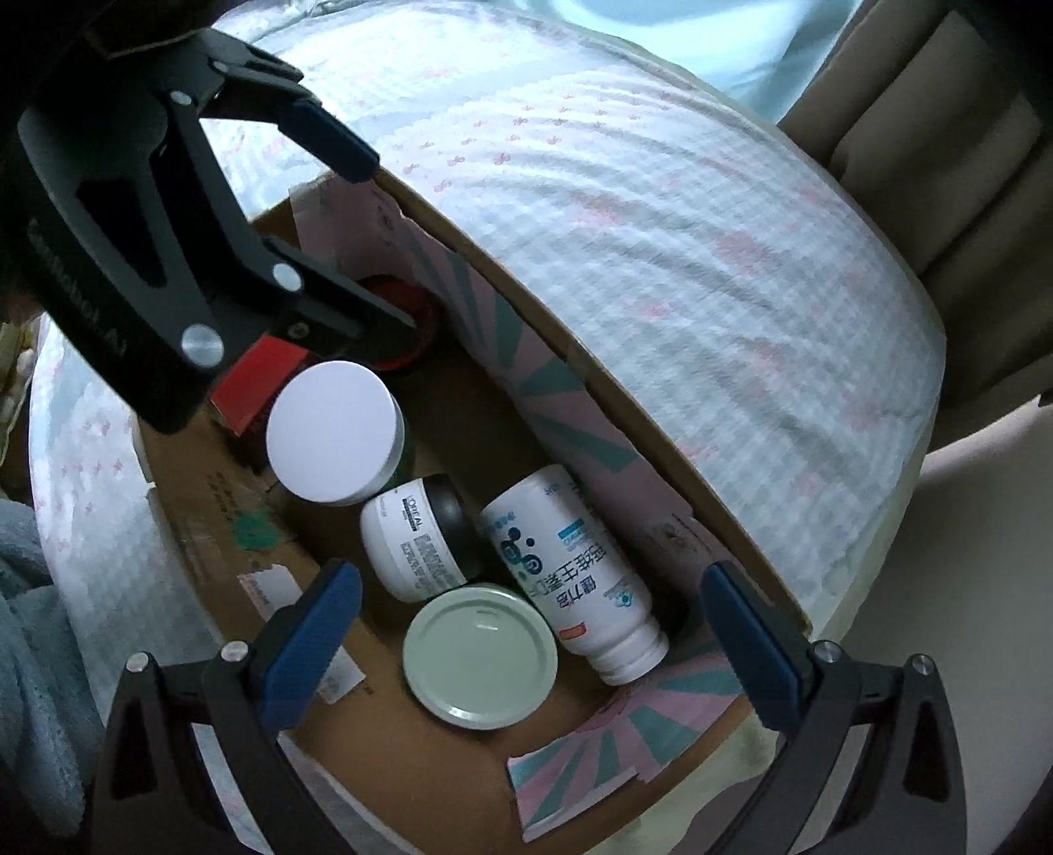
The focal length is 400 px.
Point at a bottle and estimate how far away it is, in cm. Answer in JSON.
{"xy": [550, 538], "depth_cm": 16.2}
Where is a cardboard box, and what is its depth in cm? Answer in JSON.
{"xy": [436, 782], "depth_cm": 12.2}
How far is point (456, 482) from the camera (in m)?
0.212
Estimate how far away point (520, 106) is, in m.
0.308
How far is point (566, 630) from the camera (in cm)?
15.9
